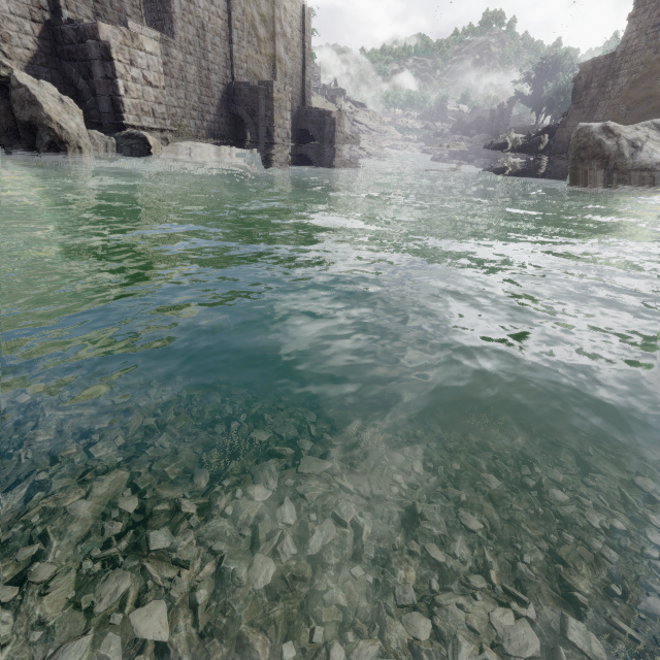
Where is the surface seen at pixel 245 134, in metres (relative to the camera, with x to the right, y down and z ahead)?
(-5.61, -13.05, 22.03)

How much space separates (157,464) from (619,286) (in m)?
8.98

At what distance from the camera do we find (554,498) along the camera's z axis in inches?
95.8

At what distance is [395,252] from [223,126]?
18.2 m

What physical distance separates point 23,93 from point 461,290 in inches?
407

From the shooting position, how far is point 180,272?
528 centimetres

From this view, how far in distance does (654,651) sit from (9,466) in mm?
3920

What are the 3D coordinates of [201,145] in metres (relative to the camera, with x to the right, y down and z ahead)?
(-4.79, -6.87, 12.32)

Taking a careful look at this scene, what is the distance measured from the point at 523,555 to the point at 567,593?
0.25 m

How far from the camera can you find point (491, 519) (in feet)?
7.41

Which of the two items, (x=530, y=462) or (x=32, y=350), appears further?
(x=32, y=350)

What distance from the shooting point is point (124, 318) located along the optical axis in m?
3.94

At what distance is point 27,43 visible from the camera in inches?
440

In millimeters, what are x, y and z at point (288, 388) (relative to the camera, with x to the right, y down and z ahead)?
(-413, 576, 3264)

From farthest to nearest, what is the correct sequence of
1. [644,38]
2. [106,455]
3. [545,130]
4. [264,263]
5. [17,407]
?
[545,130]
[644,38]
[264,263]
[17,407]
[106,455]

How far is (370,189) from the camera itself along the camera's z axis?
16672 mm

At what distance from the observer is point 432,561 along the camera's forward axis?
2.00 m

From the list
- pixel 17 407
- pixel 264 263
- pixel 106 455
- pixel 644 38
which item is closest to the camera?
pixel 106 455

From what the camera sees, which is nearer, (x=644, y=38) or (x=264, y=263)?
(x=264, y=263)

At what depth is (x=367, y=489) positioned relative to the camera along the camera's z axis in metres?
2.38

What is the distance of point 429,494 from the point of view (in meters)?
2.39

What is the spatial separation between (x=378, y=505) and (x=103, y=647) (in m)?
1.60

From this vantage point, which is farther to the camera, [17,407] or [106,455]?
[17,407]
